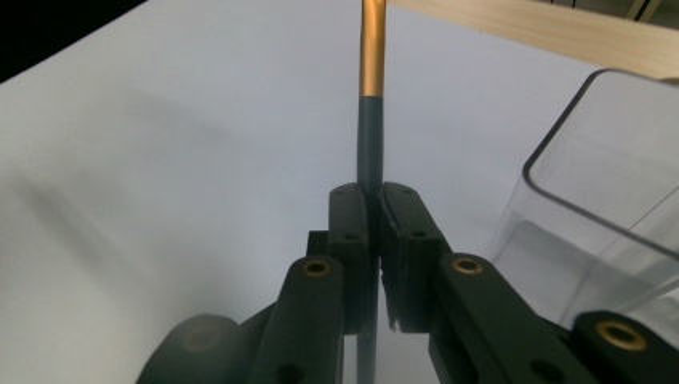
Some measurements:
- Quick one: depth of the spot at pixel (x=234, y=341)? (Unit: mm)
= 54
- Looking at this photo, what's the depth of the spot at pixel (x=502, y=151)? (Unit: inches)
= 8.9
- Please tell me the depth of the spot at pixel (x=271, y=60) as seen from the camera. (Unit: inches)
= 12.7
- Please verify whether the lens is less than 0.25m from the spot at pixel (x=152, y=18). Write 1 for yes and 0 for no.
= 0
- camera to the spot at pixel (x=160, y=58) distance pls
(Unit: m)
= 0.352
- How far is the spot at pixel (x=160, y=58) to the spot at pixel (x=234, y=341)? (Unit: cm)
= 37.6
